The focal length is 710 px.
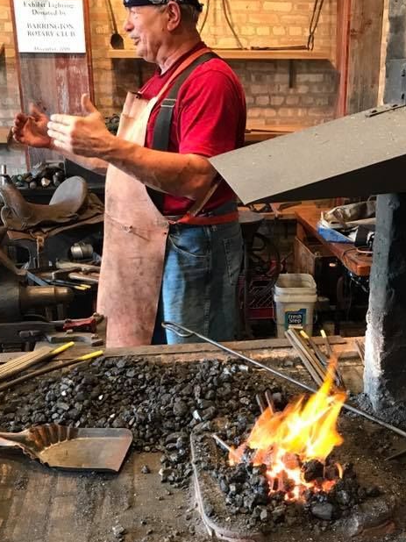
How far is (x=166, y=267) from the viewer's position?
3.31 metres

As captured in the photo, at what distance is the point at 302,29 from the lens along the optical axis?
736cm

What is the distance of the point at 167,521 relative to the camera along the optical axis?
2098mm

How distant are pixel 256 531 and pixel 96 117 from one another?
1662 millimetres

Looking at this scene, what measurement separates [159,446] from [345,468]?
68 centimetres

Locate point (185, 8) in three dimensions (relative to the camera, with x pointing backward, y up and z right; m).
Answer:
(-3.10, 1.10, -0.07)

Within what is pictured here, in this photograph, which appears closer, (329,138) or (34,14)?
(329,138)

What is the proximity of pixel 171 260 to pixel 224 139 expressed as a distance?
617 millimetres

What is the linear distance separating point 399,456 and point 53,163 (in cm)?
465

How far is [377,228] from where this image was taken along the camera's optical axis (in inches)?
104

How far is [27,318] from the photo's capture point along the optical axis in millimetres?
3379

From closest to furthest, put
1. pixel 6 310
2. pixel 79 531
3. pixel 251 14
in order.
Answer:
pixel 79 531 < pixel 6 310 < pixel 251 14

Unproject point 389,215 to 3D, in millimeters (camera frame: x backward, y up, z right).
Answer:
(-2528, 198, 665)

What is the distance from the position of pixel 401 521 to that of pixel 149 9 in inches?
88.1

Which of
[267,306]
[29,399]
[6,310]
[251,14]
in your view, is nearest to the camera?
[29,399]

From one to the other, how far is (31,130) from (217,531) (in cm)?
200

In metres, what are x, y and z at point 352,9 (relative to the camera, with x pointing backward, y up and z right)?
(-7.00, 2.52, 1.44)

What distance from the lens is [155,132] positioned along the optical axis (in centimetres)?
311

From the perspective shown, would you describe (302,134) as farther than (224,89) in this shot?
No

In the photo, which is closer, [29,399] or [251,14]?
[29,399]

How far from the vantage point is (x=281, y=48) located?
23.8ft

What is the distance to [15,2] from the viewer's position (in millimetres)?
6544

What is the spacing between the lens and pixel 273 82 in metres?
7.48
